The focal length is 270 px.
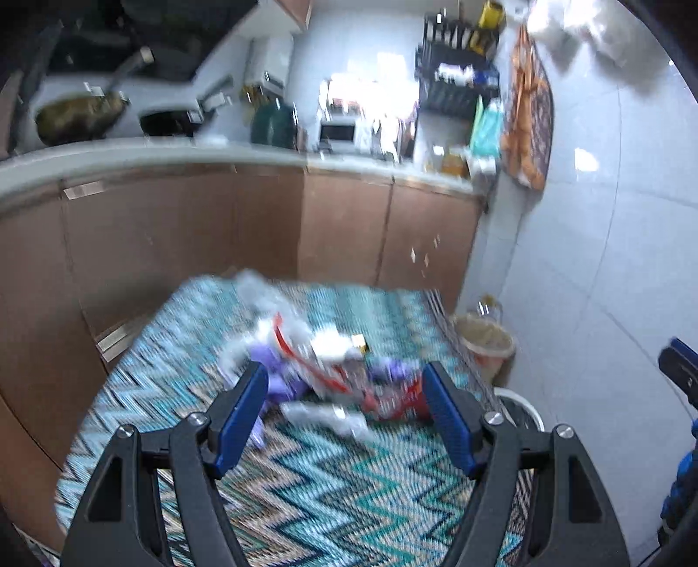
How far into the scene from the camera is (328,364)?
314 mm

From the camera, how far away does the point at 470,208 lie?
1.12 meters

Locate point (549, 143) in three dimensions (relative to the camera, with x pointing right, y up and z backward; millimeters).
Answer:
(738, 543, -638)

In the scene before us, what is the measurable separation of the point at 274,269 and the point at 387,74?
155.9 cm

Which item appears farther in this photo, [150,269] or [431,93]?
[431,93]

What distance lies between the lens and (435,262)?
127.0 cm

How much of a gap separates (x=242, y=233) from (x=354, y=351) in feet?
2.21

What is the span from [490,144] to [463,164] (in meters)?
0.59

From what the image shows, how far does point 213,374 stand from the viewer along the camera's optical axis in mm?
322

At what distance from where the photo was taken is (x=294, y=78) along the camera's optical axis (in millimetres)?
1447

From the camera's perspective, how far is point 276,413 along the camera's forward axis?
0.28 meters

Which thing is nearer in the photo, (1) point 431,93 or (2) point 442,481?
(2) point 442,481

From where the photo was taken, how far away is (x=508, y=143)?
0.75 meters

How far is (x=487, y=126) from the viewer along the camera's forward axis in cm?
82.2

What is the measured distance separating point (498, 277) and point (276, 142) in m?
1.27

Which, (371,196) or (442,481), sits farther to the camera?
(371,196)

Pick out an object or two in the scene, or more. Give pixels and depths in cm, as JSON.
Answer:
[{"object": "zigzag-patterned tablecloth", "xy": [331, 493], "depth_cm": 20.3}, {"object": "red wrapper", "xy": [392, 404], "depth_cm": 29.8}]

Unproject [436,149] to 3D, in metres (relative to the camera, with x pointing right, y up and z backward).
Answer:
(0.590, 0.927, -1.478)
